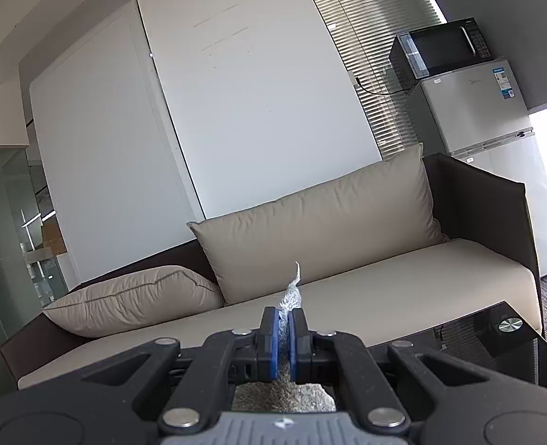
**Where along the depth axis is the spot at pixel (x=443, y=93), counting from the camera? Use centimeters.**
130.2 centimeters or so.

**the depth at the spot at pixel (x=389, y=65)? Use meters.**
Looks like 1.887 meters.

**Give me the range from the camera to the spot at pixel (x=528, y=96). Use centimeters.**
Maybe 117.4 centimeters.

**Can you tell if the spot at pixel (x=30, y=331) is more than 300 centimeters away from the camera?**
No

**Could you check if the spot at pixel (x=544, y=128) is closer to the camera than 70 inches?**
Yes

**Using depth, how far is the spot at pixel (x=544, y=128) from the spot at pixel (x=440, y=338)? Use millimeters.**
That's roughly 1309 millimeters.

